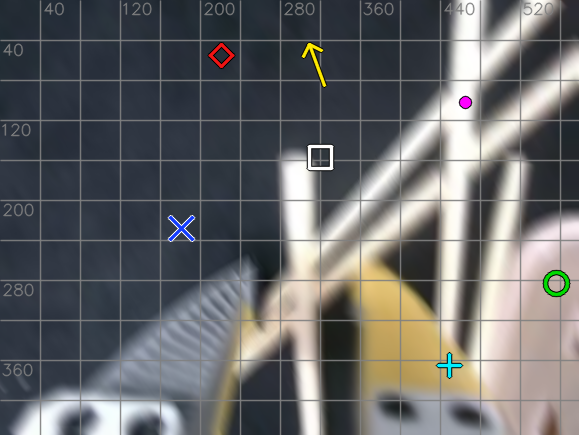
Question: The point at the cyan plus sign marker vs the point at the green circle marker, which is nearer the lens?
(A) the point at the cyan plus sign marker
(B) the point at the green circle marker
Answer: (A) the point at the cyan plus sign marker

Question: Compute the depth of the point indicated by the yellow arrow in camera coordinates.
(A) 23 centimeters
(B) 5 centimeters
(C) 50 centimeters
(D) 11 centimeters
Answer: (D) 11 centimeters

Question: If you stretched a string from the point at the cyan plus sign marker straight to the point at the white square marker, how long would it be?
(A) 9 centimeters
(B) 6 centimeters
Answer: (B) 6 centimeters

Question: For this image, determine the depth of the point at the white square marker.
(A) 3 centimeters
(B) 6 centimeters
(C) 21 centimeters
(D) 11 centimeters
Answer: (D) 11 centimeters

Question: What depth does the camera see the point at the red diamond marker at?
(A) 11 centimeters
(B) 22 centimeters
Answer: (A) 11 centimeters

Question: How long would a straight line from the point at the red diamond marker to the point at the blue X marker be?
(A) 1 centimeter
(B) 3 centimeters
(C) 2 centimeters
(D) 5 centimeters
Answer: (D) 5 centimeters

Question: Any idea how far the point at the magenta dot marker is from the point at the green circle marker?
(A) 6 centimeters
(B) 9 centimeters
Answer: (A) 6 centimeters

